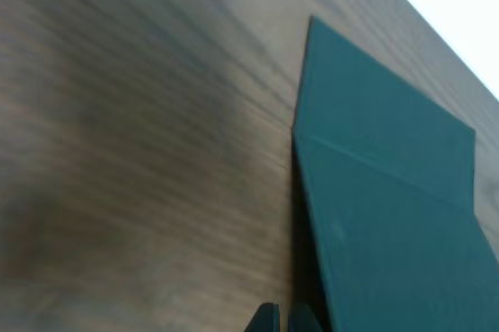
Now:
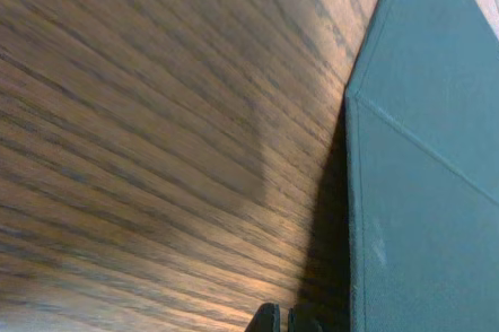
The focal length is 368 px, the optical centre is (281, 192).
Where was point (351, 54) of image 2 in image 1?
[291, 108]
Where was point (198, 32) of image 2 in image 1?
[185, 107]
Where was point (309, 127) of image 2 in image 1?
[272, 158]
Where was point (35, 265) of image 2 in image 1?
[104, 255]
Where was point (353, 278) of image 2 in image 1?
[320, 247]
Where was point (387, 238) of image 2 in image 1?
[346, 224]
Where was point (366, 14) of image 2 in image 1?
[295, 82]
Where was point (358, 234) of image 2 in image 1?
[318, 218]
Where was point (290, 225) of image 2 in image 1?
[273, 228]
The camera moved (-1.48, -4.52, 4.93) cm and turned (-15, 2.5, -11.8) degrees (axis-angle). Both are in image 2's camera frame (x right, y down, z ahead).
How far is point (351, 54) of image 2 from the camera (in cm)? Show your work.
Match in image 1: (291, 108)
Lens distortion: small
Corrected for the turn = (291, 108) rotated by (15, -2.5, 11.8) degrees = (304, 1)
Shift in y = 1 − 54 = -53 px
Pixels from centre = 1 − 192 = -191 px
Depth = (focal length × move down − pixels from centre × move ahead) / shift = (368 × (-4.52) − (-191) × 4.93) / (-53) = (-1663.36 − (-941.63)) / (-53) = -721.73 / (-53) = 13.6 cm
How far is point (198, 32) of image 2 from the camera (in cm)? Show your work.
Match in image 1: (185, 107)
Lens distortion: small
Corrected for the turn = (185, 107) rotated by (15, -2.5, 11.8) degrees = (189, -28)
Shift in y = -28 − 32 = -60 px
Pixels from centre = -28 − 192 = -220 px
Depth = (focal length × move down − pixels from centre × move ahead) / shift = (368 × (-4.52) − (-220) × 4.93) / (-60) = (-1663.36 − (-1084.6)) / (-60) = -578.76 / (-60) = 9.6 cm
